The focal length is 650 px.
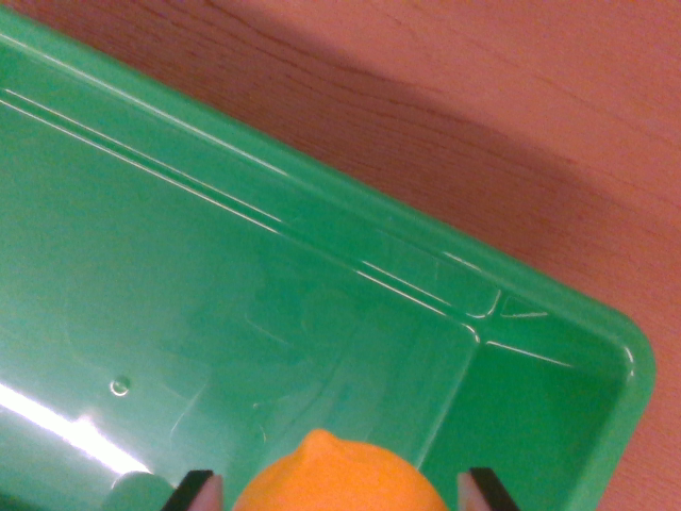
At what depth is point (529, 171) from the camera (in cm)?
37.0

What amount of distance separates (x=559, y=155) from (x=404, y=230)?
0.171 meters

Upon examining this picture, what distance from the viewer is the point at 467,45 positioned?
36.4 cm

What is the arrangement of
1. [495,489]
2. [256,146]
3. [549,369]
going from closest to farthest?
1. [495,489]
2. [256,146]
3. [549,369]

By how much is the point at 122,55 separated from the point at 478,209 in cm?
21.4

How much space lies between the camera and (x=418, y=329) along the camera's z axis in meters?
0.369

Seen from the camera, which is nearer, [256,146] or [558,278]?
[256,146]

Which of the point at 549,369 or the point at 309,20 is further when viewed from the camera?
the point at 309,20

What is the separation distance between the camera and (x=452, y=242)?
24.0cm

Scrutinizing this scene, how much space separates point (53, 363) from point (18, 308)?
0.036 metres

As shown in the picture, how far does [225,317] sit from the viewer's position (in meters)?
0.365

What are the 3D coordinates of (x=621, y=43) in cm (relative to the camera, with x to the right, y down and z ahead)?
(15.5, -12.3, 36.7)

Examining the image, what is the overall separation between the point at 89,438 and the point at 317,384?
129mm

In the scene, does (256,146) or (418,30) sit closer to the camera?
(256,146)

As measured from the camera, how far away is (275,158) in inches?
9.29

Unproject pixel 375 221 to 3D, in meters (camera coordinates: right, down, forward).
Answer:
(0.011, -0.015, 0.240)

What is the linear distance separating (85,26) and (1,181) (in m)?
0.096

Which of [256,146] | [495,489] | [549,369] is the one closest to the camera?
[495,489]

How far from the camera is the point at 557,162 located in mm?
370

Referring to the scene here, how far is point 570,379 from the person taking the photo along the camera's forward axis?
28.3 centimetres

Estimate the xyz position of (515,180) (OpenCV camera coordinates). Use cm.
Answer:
(9.7, -4.7, 37.0)

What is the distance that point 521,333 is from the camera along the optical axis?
0.331 metres

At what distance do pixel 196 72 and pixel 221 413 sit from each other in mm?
190
